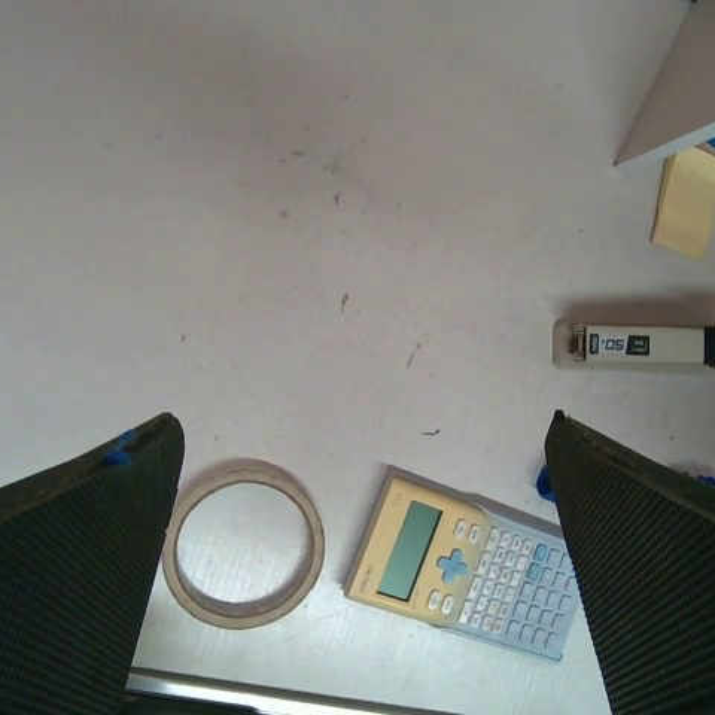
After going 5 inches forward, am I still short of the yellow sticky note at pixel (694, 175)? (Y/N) Y
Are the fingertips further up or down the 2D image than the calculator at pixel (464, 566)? Up
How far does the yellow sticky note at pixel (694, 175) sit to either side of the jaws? Right: 9.5 inches
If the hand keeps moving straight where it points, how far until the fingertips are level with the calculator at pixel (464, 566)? 2.0 inches
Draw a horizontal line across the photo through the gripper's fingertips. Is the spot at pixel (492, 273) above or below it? Above
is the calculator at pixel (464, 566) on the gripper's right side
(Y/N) Y
